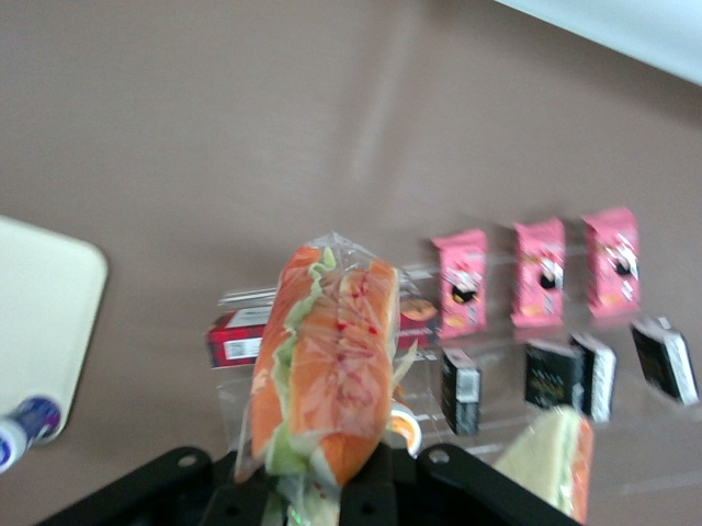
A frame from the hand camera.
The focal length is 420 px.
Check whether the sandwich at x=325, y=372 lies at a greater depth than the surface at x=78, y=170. No
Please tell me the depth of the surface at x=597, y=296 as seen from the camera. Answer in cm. I'd say 50.6 cm.
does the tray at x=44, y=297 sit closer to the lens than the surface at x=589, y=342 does No
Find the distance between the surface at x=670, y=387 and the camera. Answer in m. Around 0.443 m.
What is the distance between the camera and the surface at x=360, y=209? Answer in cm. Approximately 53.4 cm.
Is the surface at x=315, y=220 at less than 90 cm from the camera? Yes
